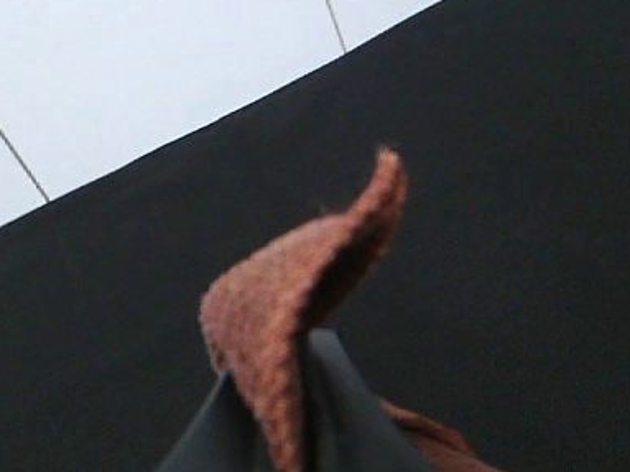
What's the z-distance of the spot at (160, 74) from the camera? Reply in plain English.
About 0.893 metres.

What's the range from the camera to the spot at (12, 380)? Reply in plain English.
I'd say 0.735 metres.

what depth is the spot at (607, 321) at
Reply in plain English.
0.584 metres from the camera.

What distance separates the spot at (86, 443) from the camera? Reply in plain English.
Around 0.653 metres.

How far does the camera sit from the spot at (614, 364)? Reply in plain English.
0.559 metres from the camera.

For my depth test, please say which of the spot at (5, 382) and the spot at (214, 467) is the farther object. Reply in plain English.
It would be the spot at (5, 382).

